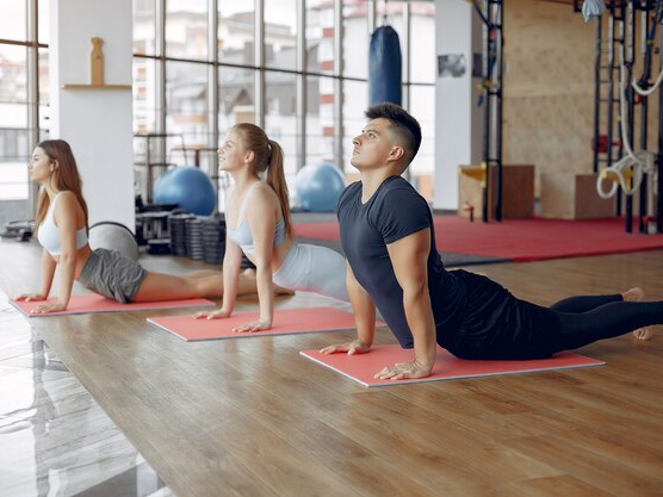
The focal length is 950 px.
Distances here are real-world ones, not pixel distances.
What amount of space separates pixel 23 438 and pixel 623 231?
24.1 ft

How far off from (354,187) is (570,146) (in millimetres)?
12256

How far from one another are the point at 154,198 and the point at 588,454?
793cm

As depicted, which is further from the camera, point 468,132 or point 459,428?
point 468,132

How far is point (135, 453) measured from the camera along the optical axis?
7.25 ft

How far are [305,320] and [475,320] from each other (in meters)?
1.24

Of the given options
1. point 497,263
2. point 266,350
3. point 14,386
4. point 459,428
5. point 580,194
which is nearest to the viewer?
point 459,428

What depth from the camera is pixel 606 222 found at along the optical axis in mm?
10225

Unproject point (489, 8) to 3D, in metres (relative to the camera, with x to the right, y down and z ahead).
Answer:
(1.60, -2.43, 9.65)

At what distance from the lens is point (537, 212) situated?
12.4 metres

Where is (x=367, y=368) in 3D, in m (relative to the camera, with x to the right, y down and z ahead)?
(0.12, 0.39, 3.07)

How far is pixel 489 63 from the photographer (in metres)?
9.81

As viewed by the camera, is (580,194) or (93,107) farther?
(580,194)

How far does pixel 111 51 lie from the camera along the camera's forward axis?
285 inches

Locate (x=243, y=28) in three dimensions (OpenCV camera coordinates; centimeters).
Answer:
(-114, -287, 1242)

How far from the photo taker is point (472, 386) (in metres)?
2.85

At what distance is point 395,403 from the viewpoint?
8.72 feet

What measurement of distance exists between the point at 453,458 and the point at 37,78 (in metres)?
8.42

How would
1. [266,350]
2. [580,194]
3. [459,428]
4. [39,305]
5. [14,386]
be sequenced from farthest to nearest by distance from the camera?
1. [580,194]
2. [39,305]
3. [266,350]
4. [14,386]
5. [459,428]

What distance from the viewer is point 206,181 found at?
9663 mm

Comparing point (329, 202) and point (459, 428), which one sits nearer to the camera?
point (459, 428)

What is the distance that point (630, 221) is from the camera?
868 cm

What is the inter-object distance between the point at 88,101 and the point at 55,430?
16.9ft
